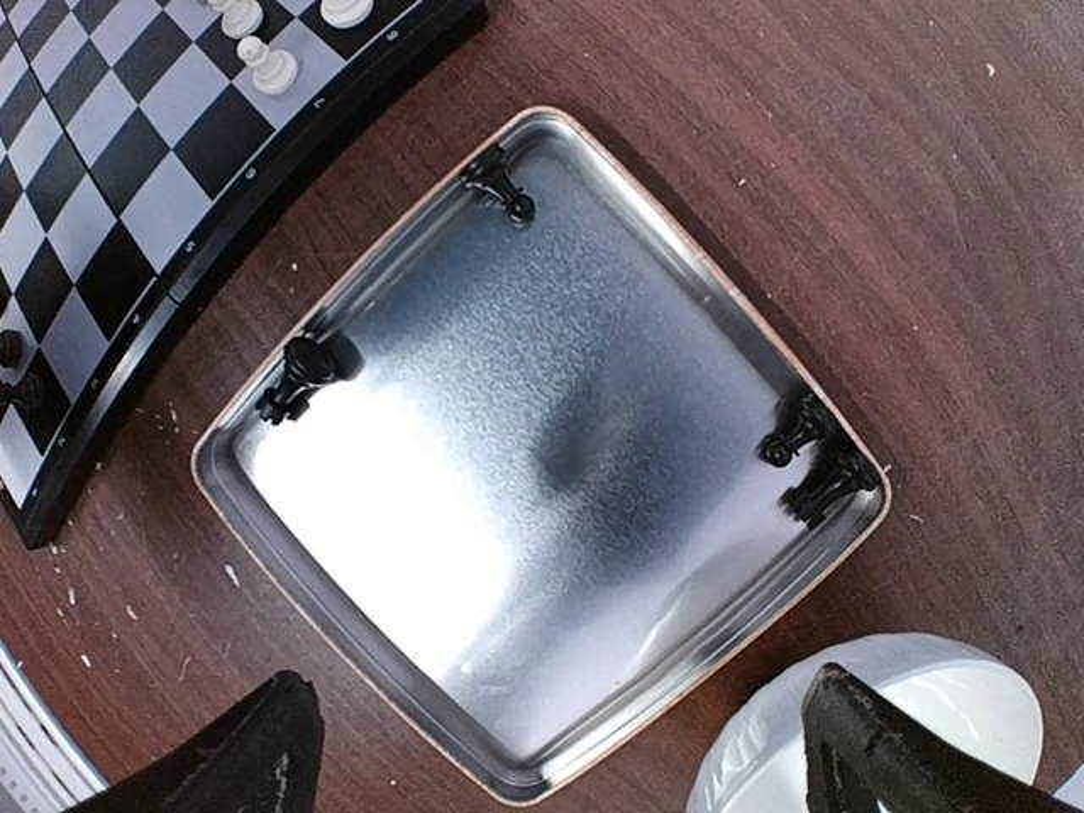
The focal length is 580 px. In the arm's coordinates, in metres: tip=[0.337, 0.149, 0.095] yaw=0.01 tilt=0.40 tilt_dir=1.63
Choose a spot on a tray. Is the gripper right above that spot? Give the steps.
Tray: pixel (536, 512)
Going straight down, the gripper lands at: (564, 570)
Error right in the picture ≈ -0.009 m
Error up in the picture ≈ 0.020 m
Picture right, in the arm's axes = (cos(yaw), sin(yaw)) = (cos(0.01), sin(0.01)) = (1.000, 0.010)
Picture up, in the arm's axes = (-sin(yaw), cos(yaw)) = (-0.010, 1.000)
Move = error right × picture right + error up × picture up = -0.009 × (1.000, 0.010) + 0.020 × (-0.010, 1.000) = (-0.009, 0.020) m
Goal = tip + move = (0.337, 0.149) + (-0.009, 0.020) = (0.328, 0.169) m
Length of the move = √((-0.009)² + 0.020²) = 0.022 m
Lined up (within 0.02 m)? 0.022 ≥ 0.02, so no
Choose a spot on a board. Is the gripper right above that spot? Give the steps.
Board: pixel (144, 153)
Going straight down, the gripper lands at: (564, 570)
Error right in the picture ≈ -0.148 m
Error up in the picture ≈ 0.146 m
Picture right, in the arm's axes = (cos(yaw), sin(yaw)) = (cos(0.01), sin(0.01)) = (1.000, 0.010)
Picture up, in the arm's axes = (-sin(yaw), cos(yaw)) = (-0.010, 1.000)
Move = error right × picture right + error up × picture up = -0.148 × (1.000, 0.010) + 0.146 × (-0.010, 1.000) = (-0.149, 0.145) m
Goal = tip + move = (0.337, 0.149) + (-0.149, 0.145) = (0.188, 0.294) m
Length of the move = √((-0.149)² + 0.145²) = 0.208 m
Lined up (within 0.02 m)? 0.208 ≥ 0.02, so no
